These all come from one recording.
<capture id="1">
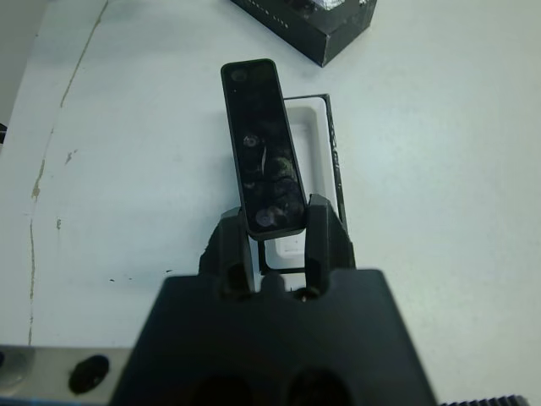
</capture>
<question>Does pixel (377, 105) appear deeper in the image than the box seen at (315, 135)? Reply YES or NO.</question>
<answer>YES</answer>
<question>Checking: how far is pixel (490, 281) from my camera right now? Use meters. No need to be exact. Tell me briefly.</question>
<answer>It's 0.14 meters away.</answer>
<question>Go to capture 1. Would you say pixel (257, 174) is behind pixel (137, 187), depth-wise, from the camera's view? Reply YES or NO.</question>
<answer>NO</answer>
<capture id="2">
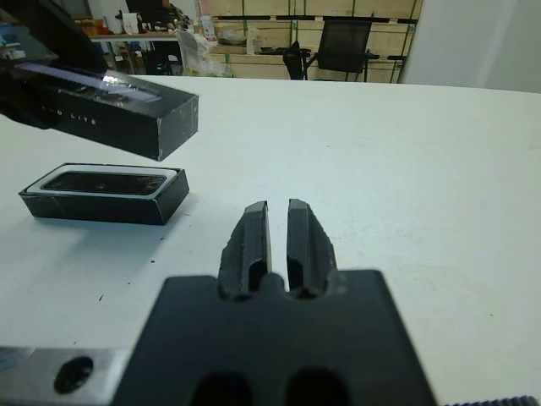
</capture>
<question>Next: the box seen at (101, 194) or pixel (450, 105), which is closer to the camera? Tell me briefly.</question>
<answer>I'd say the box seen at (101, 194).</answer>
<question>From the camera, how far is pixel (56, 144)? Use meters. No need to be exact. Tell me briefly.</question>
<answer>It's roughly 0.30 meters from the lens.</answer>
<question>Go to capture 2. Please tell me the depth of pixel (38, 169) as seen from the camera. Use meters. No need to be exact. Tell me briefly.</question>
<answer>0.25 meters, roughly.</answer>
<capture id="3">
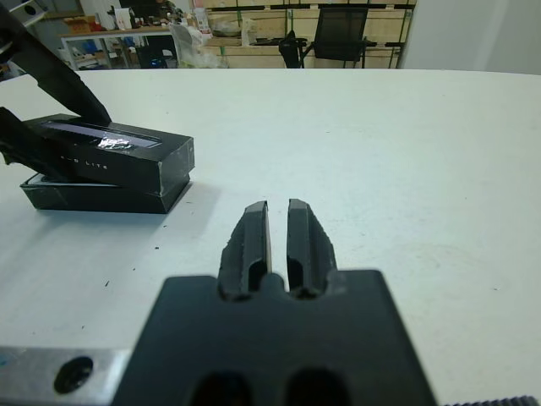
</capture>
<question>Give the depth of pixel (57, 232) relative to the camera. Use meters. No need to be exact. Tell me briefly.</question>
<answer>0.17 meters.</answer>
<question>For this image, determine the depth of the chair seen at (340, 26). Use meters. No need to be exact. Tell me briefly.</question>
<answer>It's roughly 1.97 meters from the lens.</answer>
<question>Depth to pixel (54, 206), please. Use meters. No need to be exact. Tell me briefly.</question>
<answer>I'd estimate 0.18 meters.</answer>
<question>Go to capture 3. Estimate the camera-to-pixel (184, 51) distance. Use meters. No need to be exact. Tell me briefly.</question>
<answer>Maybe 2.27 meters.</answer>
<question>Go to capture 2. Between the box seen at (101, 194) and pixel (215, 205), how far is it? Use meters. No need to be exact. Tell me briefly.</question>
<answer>The distance is about 0.08 meters.</answer>
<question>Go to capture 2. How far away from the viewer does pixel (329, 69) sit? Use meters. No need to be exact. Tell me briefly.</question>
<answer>The camera is 2.15 meters from pixel (329, 69).</answer>
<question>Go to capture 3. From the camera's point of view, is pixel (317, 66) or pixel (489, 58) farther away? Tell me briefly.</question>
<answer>The farther one is pixel (317, 66).</answer>
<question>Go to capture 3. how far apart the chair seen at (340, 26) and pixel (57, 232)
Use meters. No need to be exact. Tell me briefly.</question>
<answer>Approximately 2.43 meters.</answer>
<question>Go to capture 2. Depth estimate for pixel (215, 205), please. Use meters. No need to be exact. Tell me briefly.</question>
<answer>That's 0.20 meters.</answer>
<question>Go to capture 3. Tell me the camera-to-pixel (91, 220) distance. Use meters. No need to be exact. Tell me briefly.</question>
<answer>It's 0.17 meters away.</answer>
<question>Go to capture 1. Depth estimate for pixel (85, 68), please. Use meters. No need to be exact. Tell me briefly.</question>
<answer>Roughly 0.20 meters from the viewpoint.</answer>
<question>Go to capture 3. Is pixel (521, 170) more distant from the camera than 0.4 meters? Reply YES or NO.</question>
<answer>NO</answer>
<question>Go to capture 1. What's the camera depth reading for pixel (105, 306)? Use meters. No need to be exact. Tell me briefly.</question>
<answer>0.16 meters, roughly.</answer>
